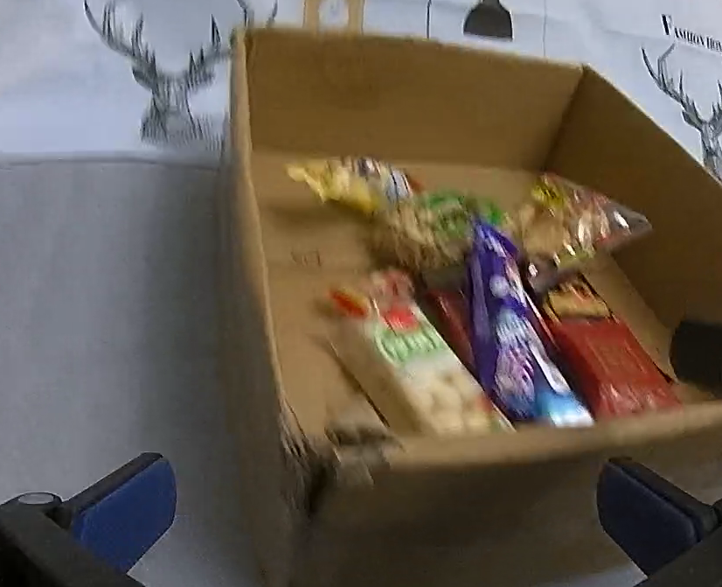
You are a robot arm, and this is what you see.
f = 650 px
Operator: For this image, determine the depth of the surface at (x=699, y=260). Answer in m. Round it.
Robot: approx. 0.37 metres
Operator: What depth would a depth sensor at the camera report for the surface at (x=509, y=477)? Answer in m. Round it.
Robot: approx. 0.21 metres
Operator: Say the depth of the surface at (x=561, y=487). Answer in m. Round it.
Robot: approx. 0.22 metres
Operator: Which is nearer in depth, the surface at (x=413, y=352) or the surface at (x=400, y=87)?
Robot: the surface at (x=413, y=352)
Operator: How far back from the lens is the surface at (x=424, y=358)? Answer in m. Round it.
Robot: approx. 0.31 metres
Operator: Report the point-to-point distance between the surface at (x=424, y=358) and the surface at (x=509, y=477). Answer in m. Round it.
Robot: approx. 0.11 metres
